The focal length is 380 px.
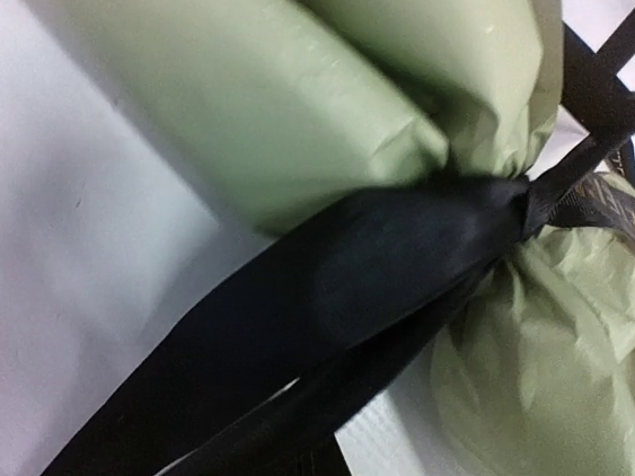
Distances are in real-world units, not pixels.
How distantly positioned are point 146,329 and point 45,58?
94mm

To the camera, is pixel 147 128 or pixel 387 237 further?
pixel 147 128

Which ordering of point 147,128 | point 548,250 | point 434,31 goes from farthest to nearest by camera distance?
point 147,128, point 548,250, point 434,31

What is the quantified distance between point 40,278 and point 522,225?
12.6cm

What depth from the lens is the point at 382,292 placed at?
67mm

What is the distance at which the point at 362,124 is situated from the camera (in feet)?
0.23

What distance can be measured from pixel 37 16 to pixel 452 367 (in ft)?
0.56

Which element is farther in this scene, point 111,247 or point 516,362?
point 111,247

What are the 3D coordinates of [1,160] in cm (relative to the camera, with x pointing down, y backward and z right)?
(-2.3, -8.8, -9.6)

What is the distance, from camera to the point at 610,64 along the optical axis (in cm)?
9.9

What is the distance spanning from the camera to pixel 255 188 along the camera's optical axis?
0.09 meters

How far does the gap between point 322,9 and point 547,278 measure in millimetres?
76

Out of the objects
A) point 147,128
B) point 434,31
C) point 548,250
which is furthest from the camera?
point 147,128

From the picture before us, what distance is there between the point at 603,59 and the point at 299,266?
12.9 centimetres

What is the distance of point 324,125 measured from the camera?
70 millimetres

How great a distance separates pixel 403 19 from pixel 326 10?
1.6 cm

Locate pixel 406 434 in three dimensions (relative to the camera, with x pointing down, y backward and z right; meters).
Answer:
(0.069, -0.120, 0.031)

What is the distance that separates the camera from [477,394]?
0.08 meters

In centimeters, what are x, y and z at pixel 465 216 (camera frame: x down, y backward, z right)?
(-0.4, -7.0, 2.8)

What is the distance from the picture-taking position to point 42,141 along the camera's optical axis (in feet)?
0.30

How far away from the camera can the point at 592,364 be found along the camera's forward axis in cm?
6.6

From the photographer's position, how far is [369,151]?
0.232ft
